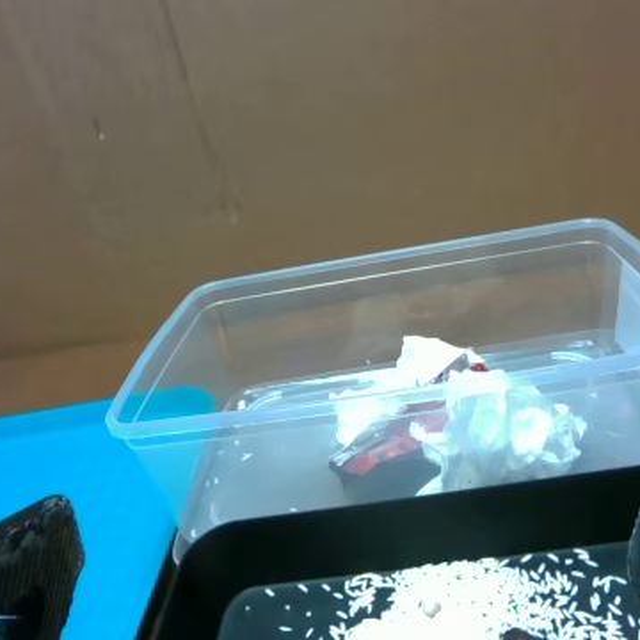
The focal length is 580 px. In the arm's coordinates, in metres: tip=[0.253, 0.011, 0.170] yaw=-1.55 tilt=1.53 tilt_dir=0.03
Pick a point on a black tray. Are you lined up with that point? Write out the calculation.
Black tray: at (568, 512)
Where the gripper would land if lowered vertically: below the image
Error right in the image ≈ 0.077 m
Error up in the image ≈ 0.147 m
Image right, in the arm's axes = (cos(yaw), sin(yaw)) = (cos(-1.55), sin(-1.55)) = (0.021, -1.000)
Image up, in the arm's axes = (-sin(yaw), cos(yaw)) = (1.000, 0.021)
Move = error right × image right + error up × image up = 0.077 × (0.021, -1.000) + 0.147 × (1.000, 0.021) = (0.149, -0.074) m
Target = tip + move = (0.253, 0.011) + (0.149, -0.074) = (0.402, -0.063) m
Length of the move = √(0.149² + (-0.074)²) = 0.166 m
Lined up (within 0.02 m)? 0.166 ≥ 0.02, so no
